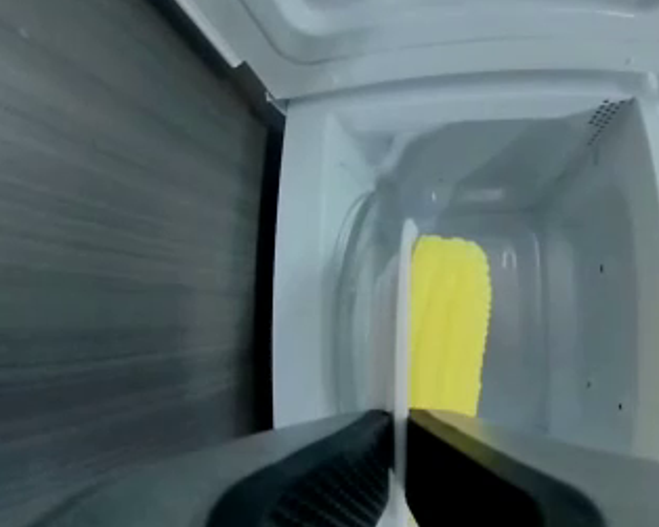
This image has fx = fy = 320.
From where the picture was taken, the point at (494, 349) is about 35.0cm away.
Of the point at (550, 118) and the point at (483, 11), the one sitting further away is the point at (550, 118).
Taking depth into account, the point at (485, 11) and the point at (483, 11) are 0.1cm apart.
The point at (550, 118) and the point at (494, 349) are 29.3cm apart.
